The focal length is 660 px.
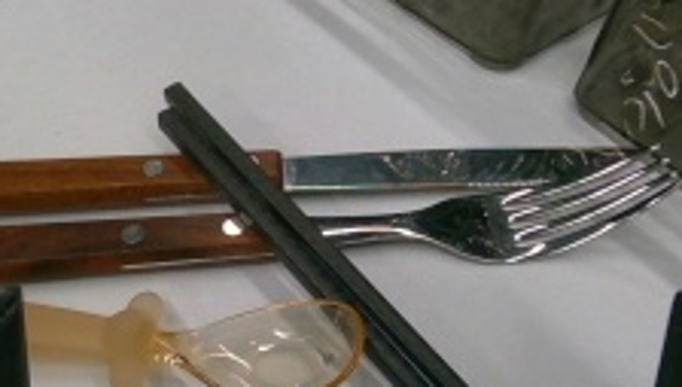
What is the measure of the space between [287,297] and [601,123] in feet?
0.372

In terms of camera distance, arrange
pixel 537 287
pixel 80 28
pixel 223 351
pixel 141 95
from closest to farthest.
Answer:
pixel 223 351
pixel 537 287
pixel 141 95
pixel 80 28

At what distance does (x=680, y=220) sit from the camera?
0.194 metres

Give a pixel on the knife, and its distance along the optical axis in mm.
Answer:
(111, 184), 179 mm

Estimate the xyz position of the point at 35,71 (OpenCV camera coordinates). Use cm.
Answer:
(-10.7, -4.3, 22.6)

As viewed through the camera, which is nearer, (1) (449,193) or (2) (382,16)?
(1) (449,193)

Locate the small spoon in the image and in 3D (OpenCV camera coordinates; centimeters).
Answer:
[129,336], at (-4.9, 3.3, 14.5)

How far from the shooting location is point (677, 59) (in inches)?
7.38

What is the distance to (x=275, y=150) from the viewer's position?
19.1cm

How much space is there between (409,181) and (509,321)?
0.161ft

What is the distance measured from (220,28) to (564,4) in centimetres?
11.7

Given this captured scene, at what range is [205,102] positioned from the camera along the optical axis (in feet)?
0.713

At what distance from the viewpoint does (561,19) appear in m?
0.235

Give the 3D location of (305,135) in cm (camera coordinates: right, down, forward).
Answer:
(-1.2, -1.8, 20.9)

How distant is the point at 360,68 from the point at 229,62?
0.045m

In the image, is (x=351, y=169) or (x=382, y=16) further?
(x=382, y=16)

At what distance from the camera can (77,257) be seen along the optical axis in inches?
6.41

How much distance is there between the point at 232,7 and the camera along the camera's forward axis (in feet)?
0.831

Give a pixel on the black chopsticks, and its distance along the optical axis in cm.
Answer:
[388, 336], 15.4 cm

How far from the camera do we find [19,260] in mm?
160
